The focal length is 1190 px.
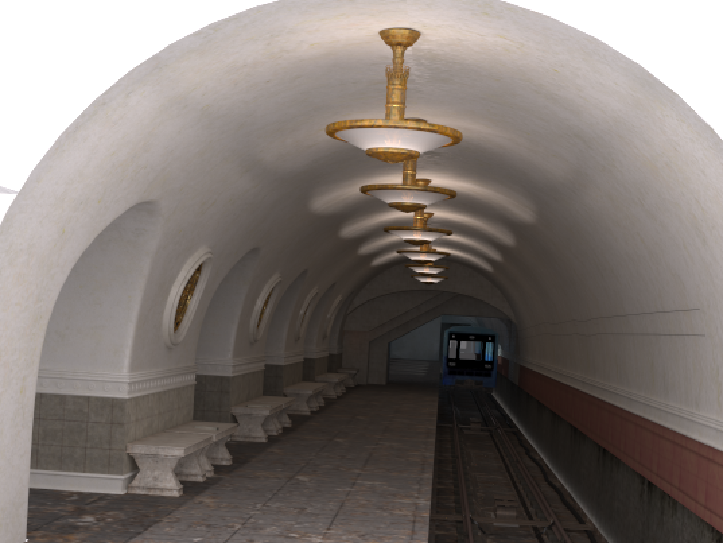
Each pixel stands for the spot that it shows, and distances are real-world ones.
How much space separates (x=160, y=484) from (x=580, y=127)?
5.53 metres

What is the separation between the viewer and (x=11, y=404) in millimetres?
8828

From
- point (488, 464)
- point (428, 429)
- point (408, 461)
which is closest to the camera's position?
point (408, 461)

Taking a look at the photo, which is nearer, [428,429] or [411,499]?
[411,499]

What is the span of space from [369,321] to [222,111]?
27.7 meters

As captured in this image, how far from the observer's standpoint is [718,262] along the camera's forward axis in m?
9.32

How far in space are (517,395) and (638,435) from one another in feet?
79.6

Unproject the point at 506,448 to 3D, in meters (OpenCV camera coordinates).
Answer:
(3.64, 4.41, 29.72)

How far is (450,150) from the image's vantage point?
46.8ft

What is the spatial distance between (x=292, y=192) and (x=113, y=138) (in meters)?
6.58

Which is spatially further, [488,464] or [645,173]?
[488,464]

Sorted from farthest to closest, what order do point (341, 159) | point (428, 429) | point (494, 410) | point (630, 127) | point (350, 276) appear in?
point (494, 410)
point (350, 276)
point (428, 429)
point (341, 159)
point (630, 127)

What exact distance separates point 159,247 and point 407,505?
3698 millimetres

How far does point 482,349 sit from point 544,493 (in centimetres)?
2620

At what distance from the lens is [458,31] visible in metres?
8.64

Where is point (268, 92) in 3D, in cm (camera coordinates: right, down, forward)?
(-77, -149, 1002)

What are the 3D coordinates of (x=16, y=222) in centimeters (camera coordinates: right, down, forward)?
(-232, -33, 803)

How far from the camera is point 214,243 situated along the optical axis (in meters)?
14.0

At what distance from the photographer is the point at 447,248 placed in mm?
30961

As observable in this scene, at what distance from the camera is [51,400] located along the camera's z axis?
12.1 meters

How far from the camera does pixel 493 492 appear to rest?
22.4 m

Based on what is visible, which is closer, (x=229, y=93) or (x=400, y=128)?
(x=400, y=128)

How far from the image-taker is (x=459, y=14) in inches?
322
